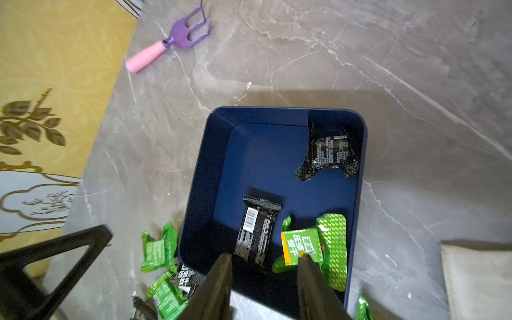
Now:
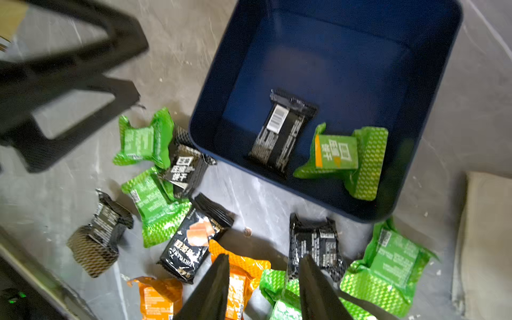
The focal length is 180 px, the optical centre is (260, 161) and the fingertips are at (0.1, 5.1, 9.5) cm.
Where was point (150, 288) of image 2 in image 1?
out of view
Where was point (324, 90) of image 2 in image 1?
[286, 183]
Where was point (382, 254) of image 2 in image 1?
out of view
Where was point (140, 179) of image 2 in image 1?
[158, 284]
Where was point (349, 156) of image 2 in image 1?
[312, 248]
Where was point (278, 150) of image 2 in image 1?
[255, 248]
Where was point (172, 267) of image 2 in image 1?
out of view
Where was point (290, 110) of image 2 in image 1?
[259, 209]
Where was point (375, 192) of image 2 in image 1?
[344, 280]
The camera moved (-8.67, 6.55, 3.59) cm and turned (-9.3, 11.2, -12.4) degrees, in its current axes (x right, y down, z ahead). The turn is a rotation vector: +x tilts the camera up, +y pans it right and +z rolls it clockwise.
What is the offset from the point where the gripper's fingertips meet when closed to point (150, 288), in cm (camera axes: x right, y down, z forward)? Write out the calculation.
Match in image 1: out of view, so can't triangulate
Depth by eye ~ 19.3 cm
Right of the camera ~ -11.9 cm
Down from the camera ~ 12.8 cm
From the fingertips = (right, down, depth) - fingertips = (-11.9, 12.8, 19.3) - (0.1, 5.1, 9.5) = (-12.0, 7.7, 9.8) cm
If I closed now, would that point be between the fingertips? no
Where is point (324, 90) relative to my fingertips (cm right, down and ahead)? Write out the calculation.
Match in image 1: (286, 183)
Lens distortion: small
With the camera's turn undone = (286, 183) rotated by (9.3, -11.2, 12.4) degrees = (249, 155)
Parallax in x = 249 - 324 = -75 px
Pixels from centre = 249 - 260 = -11 px
Depth = (focal length * move right - pixels from centre * move ahead) / parallax = (180 * (-8.67) - (-11) * 3.59) / (-75) = (-1560.6 - (-39.49)) / (-75) = -1521.11 / (-75) = 20.3 cm
Right of the camera ~ 7.2 cm
Down from the camera ~ -7.4 cm
From the fingertips = (right, down, depth) - fingertips = (7.2, -7.4, 20.3) - (0.1, 5.1, 9.5) = (7.1, -12.5, 10.8) cm
If I closed now, would that point be between the fingertips? no
